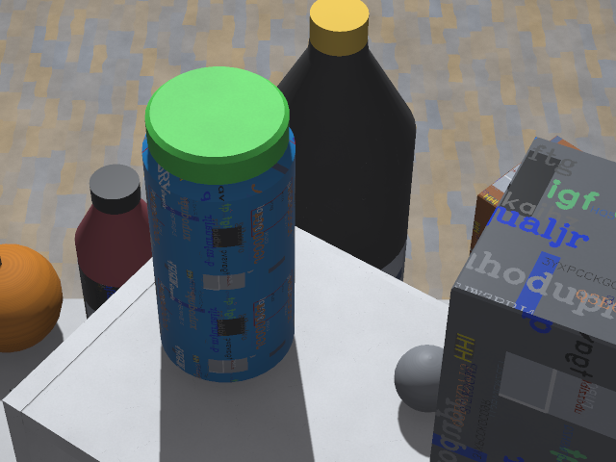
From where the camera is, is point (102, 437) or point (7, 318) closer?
point (102, 437)

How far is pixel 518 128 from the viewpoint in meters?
2.05

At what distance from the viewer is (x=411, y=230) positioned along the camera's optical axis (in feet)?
6.28

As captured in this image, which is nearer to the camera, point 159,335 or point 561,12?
point 159,335

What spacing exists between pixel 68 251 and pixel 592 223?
4.884 feet

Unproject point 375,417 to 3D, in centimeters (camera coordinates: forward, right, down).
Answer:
(64.6, 3.0, 8.3)

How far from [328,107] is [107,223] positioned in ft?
0.63

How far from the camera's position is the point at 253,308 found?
618mm

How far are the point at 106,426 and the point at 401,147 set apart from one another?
23.3cm

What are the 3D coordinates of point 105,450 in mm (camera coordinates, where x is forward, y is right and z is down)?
(632, -88, 95)

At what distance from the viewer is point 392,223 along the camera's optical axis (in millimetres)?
806

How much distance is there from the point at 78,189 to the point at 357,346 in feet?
4.38

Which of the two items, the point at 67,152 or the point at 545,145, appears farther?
the point at 67,152

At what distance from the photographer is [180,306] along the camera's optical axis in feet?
2.04

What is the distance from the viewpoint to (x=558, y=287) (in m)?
0.43

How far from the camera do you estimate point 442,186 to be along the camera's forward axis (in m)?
1.97

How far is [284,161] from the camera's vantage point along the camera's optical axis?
0.58m
